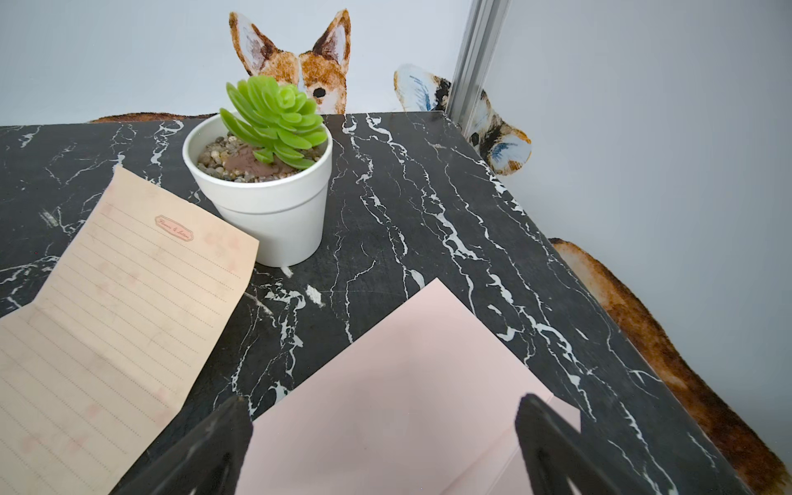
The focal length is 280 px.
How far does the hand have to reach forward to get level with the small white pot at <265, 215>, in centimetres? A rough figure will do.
10 cm
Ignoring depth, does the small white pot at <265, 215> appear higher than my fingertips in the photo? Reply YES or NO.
YES
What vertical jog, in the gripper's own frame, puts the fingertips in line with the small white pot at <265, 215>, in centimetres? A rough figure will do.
3 cm up
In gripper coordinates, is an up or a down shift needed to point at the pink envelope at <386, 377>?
down
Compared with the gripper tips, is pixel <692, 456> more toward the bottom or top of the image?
bottom
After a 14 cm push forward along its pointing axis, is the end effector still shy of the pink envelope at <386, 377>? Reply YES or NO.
NO
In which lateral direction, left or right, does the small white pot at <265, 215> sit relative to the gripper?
left
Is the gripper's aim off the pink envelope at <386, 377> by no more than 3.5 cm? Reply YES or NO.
NO
